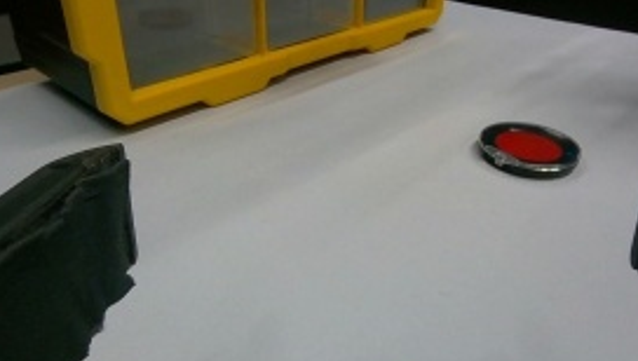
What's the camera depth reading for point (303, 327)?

The camera is 202 mm from point (303, 327).

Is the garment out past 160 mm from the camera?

No garment in view, so I can't say.

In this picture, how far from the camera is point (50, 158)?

About 315 mm from the camera.

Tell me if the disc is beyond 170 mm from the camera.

Yes.

